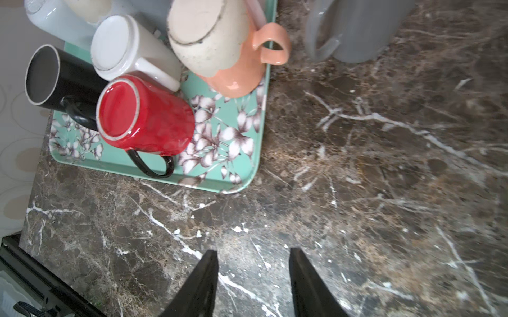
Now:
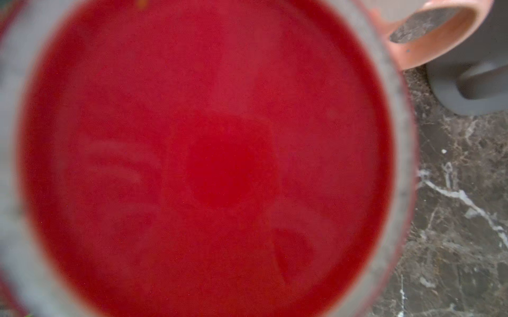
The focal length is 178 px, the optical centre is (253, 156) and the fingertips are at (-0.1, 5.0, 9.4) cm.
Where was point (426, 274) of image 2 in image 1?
[350, 175]
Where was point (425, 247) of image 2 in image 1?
[346, 157]
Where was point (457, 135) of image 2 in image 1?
[363, 76]
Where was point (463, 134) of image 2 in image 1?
[369, 73]
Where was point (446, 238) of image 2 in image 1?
[366, 149]
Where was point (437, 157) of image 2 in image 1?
[346, 97]
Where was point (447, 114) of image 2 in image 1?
[350, 66]
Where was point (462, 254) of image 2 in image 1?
[384, 157]
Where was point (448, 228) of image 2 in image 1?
[366, 141]
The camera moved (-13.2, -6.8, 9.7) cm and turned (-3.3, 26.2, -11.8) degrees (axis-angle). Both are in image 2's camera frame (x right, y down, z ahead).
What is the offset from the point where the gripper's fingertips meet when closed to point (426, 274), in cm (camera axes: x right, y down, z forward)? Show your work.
In image 1: (350, 175)
Lens distortion: small
Corrected for the turn = (350, 175) rotated by (3.3, -26.2, 11.8) degrees = (257, 172)
Parallax in x = 257 - 426 = -169 px
Pixels from centre = 257 - 253 = 4 px
Depth = (focal length · move right - pixels from centre · move ahead) / parallax = (178 · (-13.2) - 4 · 9.7) / (-169) = (-2349.6 - 38.8) / (-169) = -2388.4 / (-169) = 14.1 cm
Right of the camera ≈ 13.7 cm
Down from the camera ≈ 8.8 cm
From the fingertips = (right, down, depth) - fingertips = (13.7, 8.8, 14.1) - (-0.1, 5.0, 9.4) = (13.8, 3.8, 4.7) cm
If I closed now, would that point be between the fingertips? no
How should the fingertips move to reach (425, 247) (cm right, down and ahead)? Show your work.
In image 1: (346, 157)
Lens distortion: small
Corrected for the turn = (346, 157) rotated by (3.3, -26.2, 11.8) degrees = (257, 156)
Parallax in x = 257 - 425 = -168 px
Pixels from centre = 257 - 253 = 4 px
Depth = (focal length · move right - pixels from centre · move ahead) / parallax = (178 · (-13.2) - 4 · 9.7) / (-168) = (-2349.6 - 38.8) / (-168) = -2388.4 / (-168) = 14.2 cm
Right of the camera ≈ 13.7 cm
Down from the camera ≈ 6.9 cm
From the fingertips = (right, down, depth) - fingertips = (13.7, 6.9, 14.2) - (-0.1, 5.0, 9.4) = (13.8, 1.9, 4.8) cm
If I closed now, would that point be between the fingertips? no
